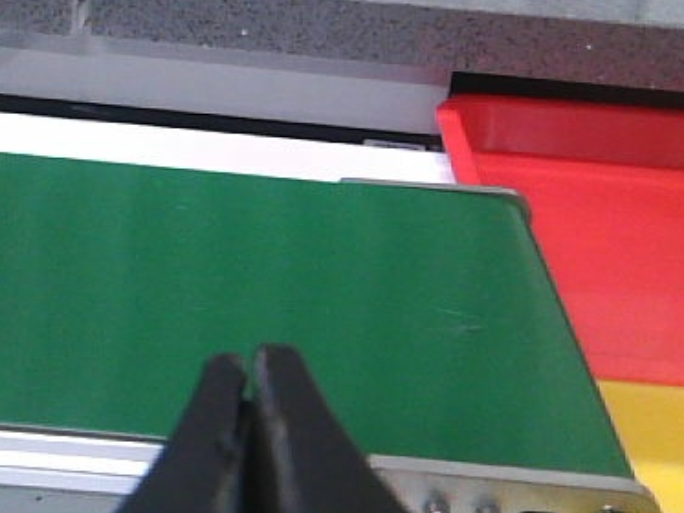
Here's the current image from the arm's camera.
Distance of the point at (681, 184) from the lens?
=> The point at (681, 184) sits about 56.2 centimeters away.
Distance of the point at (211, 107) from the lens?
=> The point at (211, 107) sits about 55.7 centimeters away.
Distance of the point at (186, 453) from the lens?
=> The point at (186, 453) sits about 8.8 centimeters away.
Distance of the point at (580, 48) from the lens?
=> The point at (580, 48) sits about 51.9 centimeters away.
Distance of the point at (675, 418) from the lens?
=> The point at (675, 418) sits about 36.1 centimeters away.
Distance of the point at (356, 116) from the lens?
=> The point at (356, 116) sits about 56.2 centimeters away.
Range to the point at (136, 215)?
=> Its depth is about 33.6 centimeters.
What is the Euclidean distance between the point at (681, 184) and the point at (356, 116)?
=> Roughly 19.5 centimeters.
